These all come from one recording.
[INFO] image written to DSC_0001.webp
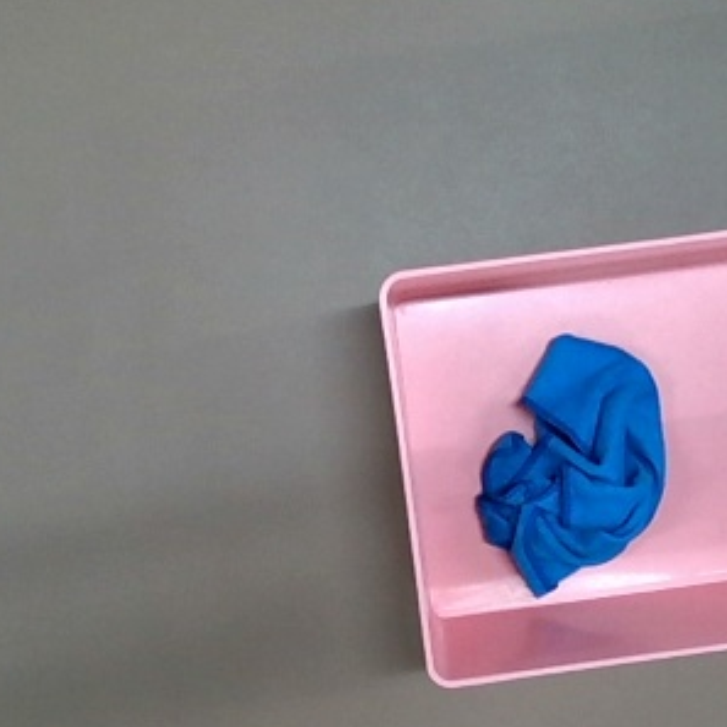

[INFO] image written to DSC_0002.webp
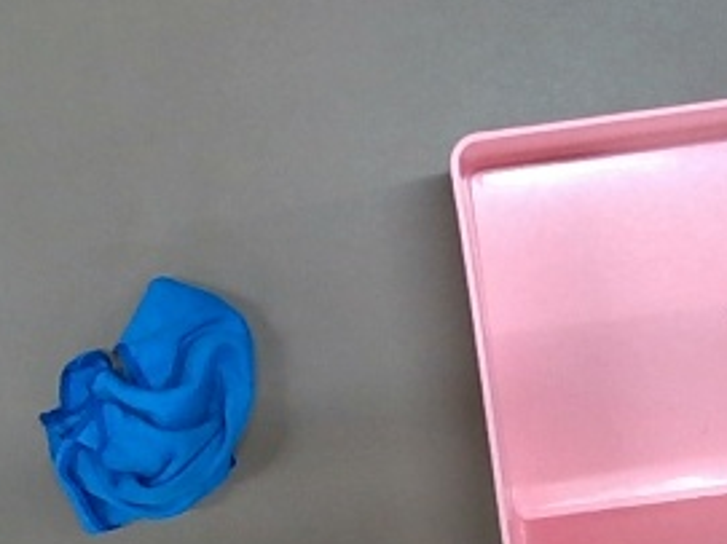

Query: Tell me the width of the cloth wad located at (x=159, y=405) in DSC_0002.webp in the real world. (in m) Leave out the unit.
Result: 0.151
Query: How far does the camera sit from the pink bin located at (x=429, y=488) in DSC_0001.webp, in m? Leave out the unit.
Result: 0.639
